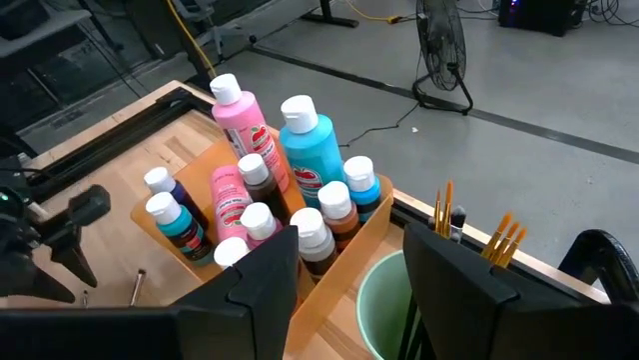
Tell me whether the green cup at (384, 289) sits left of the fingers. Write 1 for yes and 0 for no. 0
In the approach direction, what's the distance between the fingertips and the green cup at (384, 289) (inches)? 3.4
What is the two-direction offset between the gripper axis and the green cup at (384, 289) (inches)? right by 1.2 and down by 3.7
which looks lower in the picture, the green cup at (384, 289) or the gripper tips the green cup at (384, 289)
